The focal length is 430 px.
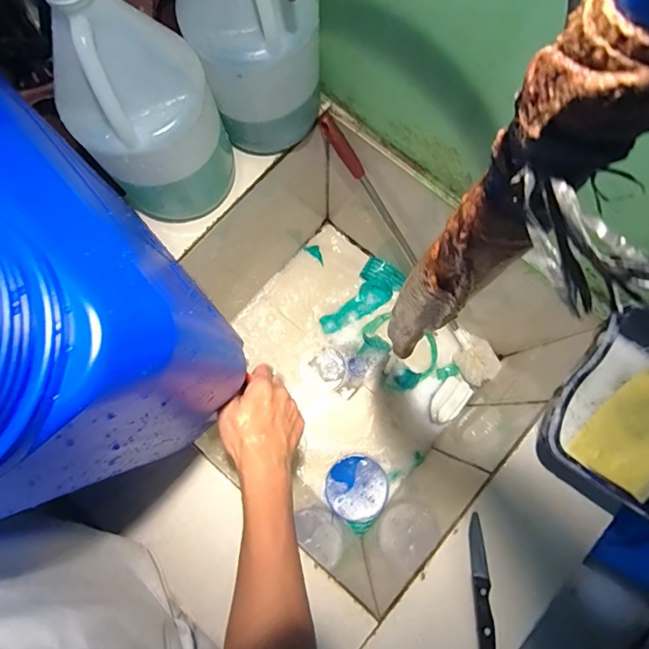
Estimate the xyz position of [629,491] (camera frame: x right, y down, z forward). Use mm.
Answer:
(310, 170, 434)

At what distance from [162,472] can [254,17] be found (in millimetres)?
503

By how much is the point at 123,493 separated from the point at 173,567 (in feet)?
0.379

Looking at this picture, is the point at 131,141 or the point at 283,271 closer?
the point at 131,141

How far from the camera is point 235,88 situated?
1.570ft

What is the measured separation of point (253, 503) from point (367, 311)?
1.944ft

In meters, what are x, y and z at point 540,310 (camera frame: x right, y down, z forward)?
(0.399, -0.026, 0.788)

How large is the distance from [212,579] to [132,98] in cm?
54.5

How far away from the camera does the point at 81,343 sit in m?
0.173

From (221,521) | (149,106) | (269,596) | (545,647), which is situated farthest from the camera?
(545,647)

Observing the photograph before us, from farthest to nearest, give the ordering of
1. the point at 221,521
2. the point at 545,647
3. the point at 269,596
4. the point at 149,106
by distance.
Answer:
the point at 545,647, the point at 221,521, the point at 149,106, the point at 269,596

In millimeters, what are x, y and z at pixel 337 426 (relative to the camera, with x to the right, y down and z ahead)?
(28, 215, 906)

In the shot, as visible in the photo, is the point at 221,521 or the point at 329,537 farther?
the point at 329,537

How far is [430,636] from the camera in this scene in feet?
1.607

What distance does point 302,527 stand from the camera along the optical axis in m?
0.836

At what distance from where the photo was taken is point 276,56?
0.444m

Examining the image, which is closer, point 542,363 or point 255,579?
point 255,579

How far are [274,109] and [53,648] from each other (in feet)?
1.749

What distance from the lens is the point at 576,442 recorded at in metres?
0.512

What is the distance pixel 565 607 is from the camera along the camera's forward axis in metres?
0.817

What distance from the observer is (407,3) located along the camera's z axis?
1.425 feet

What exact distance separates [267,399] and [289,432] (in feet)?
0.137

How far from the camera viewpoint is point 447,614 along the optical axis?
48.9 cm
